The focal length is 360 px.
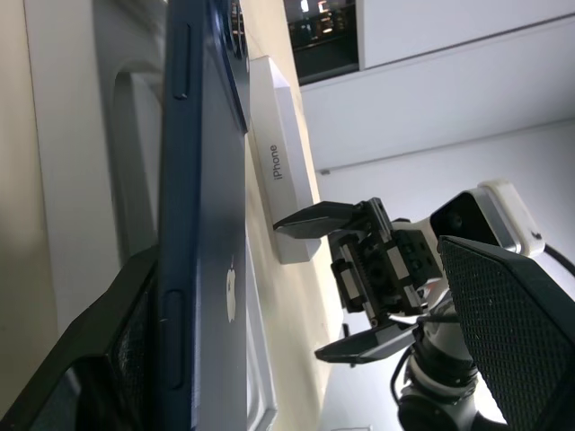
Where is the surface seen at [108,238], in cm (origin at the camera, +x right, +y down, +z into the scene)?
(-5.0, 0.6, 9.8)

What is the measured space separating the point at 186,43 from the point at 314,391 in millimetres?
357

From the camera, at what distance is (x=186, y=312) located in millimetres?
65

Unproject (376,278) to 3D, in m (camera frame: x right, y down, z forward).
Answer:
(0.059, 0.041, 0.232)

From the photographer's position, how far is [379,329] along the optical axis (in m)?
0.212

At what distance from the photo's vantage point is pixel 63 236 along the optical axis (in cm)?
9.8

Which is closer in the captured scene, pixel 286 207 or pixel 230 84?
pixel 230 84

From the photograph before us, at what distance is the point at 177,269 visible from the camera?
2.61 inches

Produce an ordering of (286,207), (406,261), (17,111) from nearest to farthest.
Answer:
1. (17,111)
2. (406,261)
3. (286,207)

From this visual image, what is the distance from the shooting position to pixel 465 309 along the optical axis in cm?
8.9

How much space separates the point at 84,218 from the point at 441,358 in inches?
11.80

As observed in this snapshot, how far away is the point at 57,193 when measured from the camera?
0.098 metres

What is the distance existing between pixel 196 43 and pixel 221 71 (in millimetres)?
17

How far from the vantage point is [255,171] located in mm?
340

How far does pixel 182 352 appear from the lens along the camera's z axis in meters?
0.064

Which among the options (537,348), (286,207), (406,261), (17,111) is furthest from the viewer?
(286,207)

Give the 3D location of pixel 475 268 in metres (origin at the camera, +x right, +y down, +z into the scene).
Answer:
(0.045, 0.012, 0.084)

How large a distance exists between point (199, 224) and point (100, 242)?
4.4 cm

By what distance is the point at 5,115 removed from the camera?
0.091 meters

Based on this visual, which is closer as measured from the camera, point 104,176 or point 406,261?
point 104,176

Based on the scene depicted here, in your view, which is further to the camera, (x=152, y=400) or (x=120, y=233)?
(x=120, y=233)
